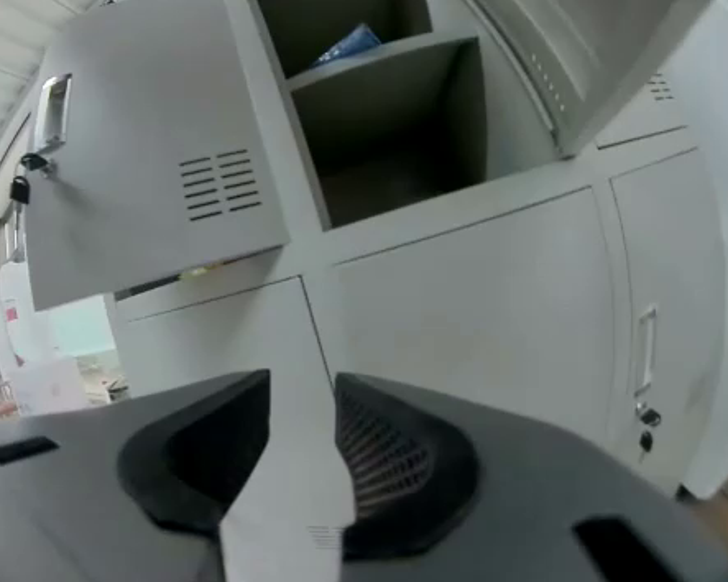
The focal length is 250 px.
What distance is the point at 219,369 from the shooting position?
23.6 cm

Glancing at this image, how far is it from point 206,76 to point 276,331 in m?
0.283

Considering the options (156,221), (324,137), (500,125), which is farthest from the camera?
(324,137)

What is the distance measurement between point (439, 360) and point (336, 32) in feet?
2.005

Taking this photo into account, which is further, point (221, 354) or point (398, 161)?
point (398, 161)

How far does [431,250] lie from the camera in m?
0.206

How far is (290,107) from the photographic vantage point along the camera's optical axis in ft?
0.665

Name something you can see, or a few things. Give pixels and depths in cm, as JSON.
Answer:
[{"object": "louvred locker door", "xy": [143, 189], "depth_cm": 15.4}, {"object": "locker bank", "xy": [480, 304], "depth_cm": 21.2}]

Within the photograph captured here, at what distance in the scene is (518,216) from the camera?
0.202 meters

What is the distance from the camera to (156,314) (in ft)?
0.751

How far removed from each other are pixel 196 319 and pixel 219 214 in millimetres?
120

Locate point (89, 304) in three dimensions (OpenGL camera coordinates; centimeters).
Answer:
(-170.9, -16.2, -100.2)

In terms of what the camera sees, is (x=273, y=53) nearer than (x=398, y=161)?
Yes

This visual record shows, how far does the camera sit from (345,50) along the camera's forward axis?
0.223 m

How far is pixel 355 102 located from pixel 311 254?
27.5cm

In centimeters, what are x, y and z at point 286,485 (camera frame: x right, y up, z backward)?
(-8.0, -24.0, -25.8)

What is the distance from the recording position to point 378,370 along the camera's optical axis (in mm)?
228

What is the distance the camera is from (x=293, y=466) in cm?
25.2
